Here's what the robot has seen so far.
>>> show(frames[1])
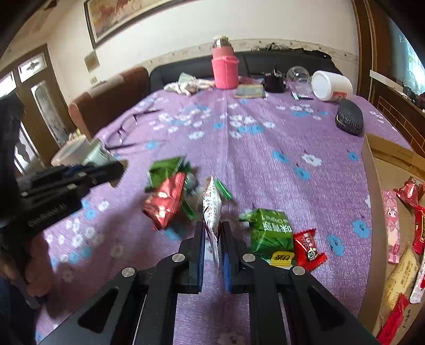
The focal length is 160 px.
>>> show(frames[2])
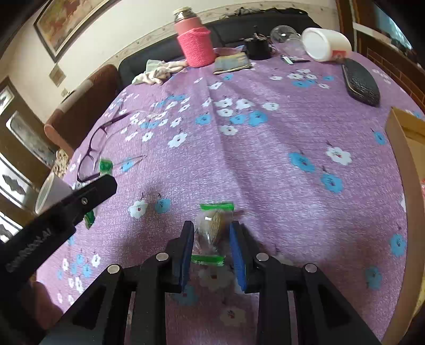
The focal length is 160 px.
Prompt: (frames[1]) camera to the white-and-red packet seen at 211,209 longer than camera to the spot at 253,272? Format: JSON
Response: {"result": true}

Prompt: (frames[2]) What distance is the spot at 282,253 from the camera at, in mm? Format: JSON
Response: {"result_mm": 103}

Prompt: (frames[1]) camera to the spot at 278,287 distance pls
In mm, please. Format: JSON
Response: {"result_mm": 61}

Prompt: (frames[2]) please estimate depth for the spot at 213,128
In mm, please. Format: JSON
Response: {"result_mm": 189}

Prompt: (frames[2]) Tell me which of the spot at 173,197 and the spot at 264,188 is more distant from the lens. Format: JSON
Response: {"result": "spot at 173,197"}

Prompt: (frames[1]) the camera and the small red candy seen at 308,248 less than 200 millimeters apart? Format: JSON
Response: {"result": true}

